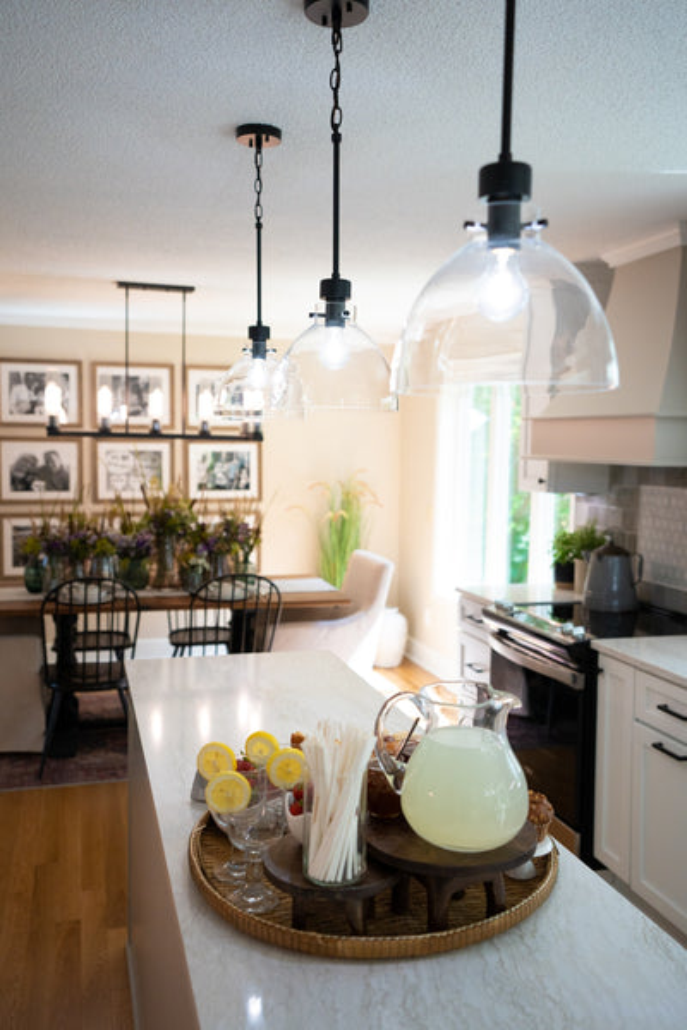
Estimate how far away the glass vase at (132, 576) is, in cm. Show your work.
Edge pixels: (135, 558), (135, 590)
Actual span: about 16.9 cm
Span in pixels = 590 - 558 = 32 px
Focal length: about 900 px
Depth = focal length * actual span / span in pixels = 900 * 16.9 / 32 = 475.3 cm
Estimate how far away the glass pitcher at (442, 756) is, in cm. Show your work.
Edge pixels: (458, 679), (457, 853)
Actual span: about 25.9 cm
Span in pixels = sqrt((458 - 457)^2 + (853 - 679)^2) = 174 px
Depth = focal length * actual span / span in pixels = 900 * 25.9 / 174 = 134.0 cm
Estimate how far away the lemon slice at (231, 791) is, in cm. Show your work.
Edge pixels: (204, 793), (251, 793)
Actual span: about 7.8 cm
Span in pixels = 251 - 204 = 47 px
Depth = focal length * actual span / span in pixels = 900 * 7.8 / 47 = 149.4 cm
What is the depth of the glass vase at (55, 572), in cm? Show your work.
Edge pixels: (46, 557), (46, 592)
Actual span: about 18.2 cm
Span in pixels = 592 - 557 = 35 px
Depth = focal length * actual span / span in pixels = 900 * 18.2 / 35 = 468.0 cm
